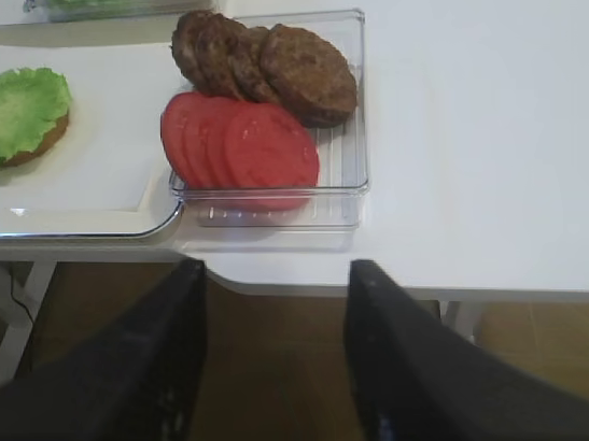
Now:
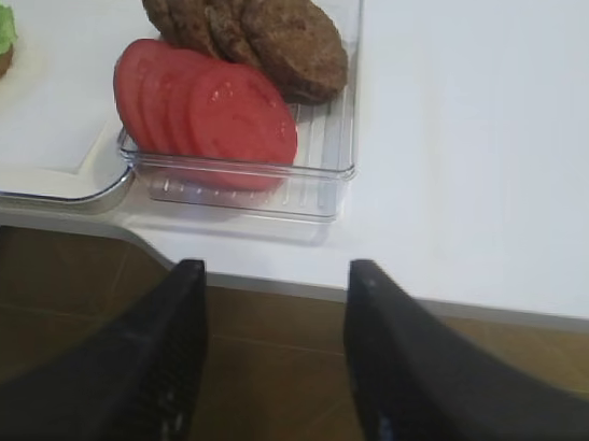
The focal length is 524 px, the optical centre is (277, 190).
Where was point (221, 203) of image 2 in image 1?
[259, 224]
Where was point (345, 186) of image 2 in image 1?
[364, 198]
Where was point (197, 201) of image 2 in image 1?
[239, 224]
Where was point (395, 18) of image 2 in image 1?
[396, 40]
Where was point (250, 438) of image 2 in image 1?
[310, 440]
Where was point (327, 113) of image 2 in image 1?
[343, 133]
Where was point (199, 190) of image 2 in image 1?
[240, 214]
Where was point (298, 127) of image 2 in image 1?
[319, 149]
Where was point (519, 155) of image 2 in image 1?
[518, 152]
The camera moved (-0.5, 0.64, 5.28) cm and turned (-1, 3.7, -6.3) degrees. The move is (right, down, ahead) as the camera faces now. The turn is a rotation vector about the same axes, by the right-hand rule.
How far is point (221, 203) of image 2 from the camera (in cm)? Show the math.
In image 1: (259, 224)
Lens distortion: small
Without the rotation = (259, 224) rotated by (1, -3.7, 6.3) degrees = (222, 211)
Disparity in y = 211 - 203 = 8 px, too small to triangulate
Estimated depth ≈ 32.0 cm
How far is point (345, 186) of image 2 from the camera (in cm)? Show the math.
In image 1: (364, 198)
Lens distortion: small
Without the rotation = (364, 198) rotated by (1, -3.7, 6.3) degrees = (329, 196)
Disparity in x = 329 - 345 = -16 px
Pixels from centre = 329 - 277 = 52 px
Depth = (focal length * move right - pixels from centre * move ahead) / disparity = (524 * (-0.5) - 52 * 5.28) / (-16) = (-262 - 274.56) / (-16) = -536.56 / (-16) = 33.5 cm
